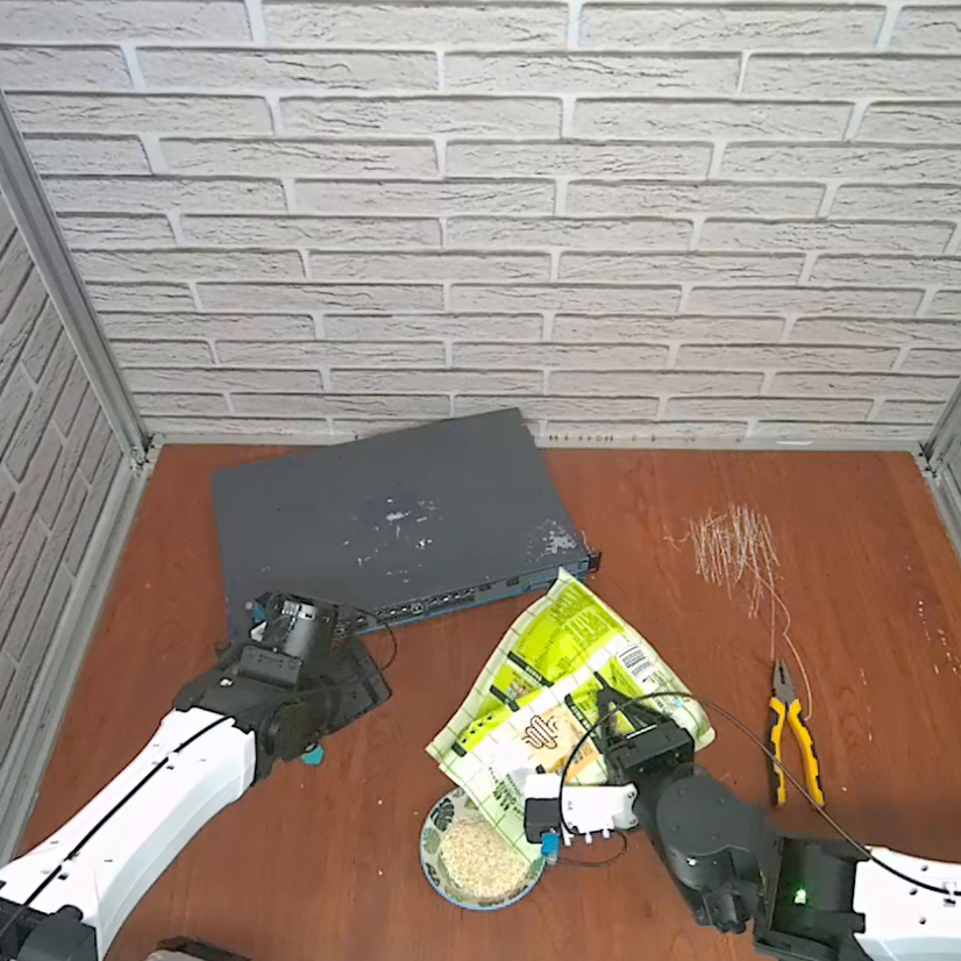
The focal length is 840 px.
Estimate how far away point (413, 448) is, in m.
1.208
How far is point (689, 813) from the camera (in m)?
0.569
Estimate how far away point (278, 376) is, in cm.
117.7
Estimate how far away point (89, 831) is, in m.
0.480
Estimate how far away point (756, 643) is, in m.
1.026
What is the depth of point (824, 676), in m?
0.999
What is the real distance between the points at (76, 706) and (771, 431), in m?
1.007
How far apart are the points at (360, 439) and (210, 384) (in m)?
0.224
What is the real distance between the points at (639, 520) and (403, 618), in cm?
35.0
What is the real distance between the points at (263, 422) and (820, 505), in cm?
80.7
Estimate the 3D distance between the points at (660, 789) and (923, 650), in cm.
52.9
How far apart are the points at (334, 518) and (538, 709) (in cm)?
46.2
